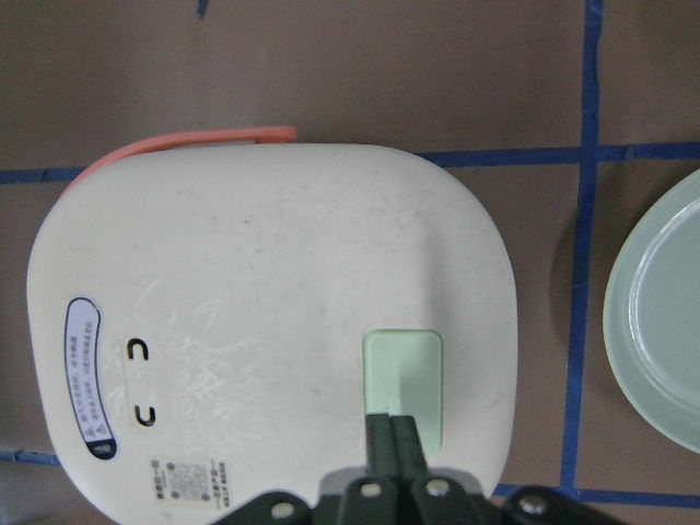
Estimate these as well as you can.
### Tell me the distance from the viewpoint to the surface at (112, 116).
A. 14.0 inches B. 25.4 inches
A

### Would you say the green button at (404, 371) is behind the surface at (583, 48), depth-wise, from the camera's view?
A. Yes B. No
B

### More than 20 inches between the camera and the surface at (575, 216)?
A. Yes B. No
B

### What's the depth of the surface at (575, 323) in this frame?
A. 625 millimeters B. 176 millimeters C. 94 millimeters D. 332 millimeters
D

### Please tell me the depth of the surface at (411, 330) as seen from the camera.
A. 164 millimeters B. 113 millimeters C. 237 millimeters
A

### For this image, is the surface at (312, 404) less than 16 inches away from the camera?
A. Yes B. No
A

